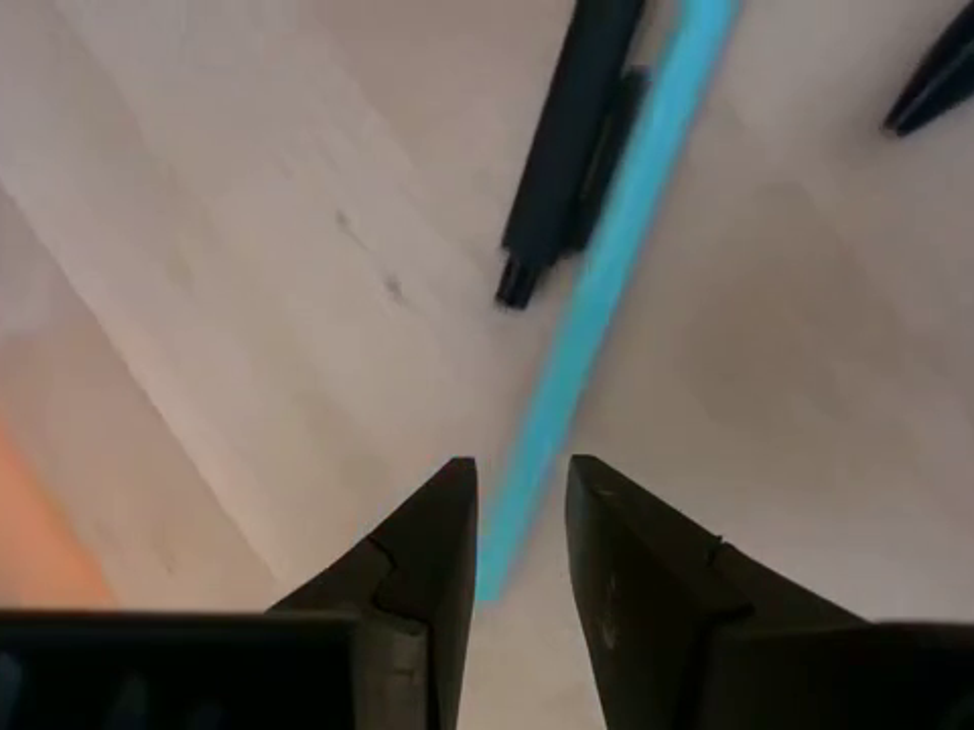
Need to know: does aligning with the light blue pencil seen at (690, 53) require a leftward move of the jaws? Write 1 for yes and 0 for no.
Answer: 0
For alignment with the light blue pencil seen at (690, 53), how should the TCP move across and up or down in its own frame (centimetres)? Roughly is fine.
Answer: Move the gripper 2cm right and 7cm up.
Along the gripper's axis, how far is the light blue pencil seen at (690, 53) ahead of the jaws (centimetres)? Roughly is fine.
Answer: I'd say 1cm.
